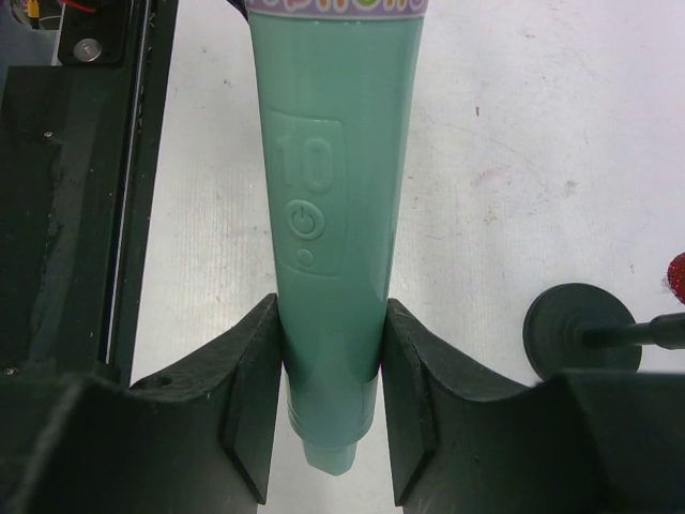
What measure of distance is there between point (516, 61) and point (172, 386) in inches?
21.02

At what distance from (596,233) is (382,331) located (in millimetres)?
401

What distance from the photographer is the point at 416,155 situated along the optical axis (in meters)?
0.450

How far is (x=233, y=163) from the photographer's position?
443mm

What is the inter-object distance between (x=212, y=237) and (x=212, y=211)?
0.027 metres

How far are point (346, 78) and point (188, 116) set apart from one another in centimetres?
42.9

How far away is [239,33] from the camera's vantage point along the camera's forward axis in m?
0.483

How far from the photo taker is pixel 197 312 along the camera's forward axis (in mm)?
403

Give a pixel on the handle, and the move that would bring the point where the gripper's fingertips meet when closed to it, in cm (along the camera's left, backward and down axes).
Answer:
(326, 246), offset (0.0, 5.0, -2.1)

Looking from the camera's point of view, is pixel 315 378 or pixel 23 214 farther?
pixel 23 214

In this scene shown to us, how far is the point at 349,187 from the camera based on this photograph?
3.57 inches

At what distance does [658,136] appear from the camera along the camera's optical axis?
46.4 centimetres

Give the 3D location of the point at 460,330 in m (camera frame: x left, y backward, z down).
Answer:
(-0.116, -0.405, 0.072)

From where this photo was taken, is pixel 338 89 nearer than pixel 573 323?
Yes

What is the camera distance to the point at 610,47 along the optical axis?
1.615ft

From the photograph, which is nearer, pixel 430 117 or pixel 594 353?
pixel 594 353

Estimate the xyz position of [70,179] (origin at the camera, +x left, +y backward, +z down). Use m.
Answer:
(0.280, -0.432, -0.079)

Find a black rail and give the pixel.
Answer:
[64, 214]

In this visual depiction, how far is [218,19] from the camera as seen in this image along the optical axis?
48.8cm
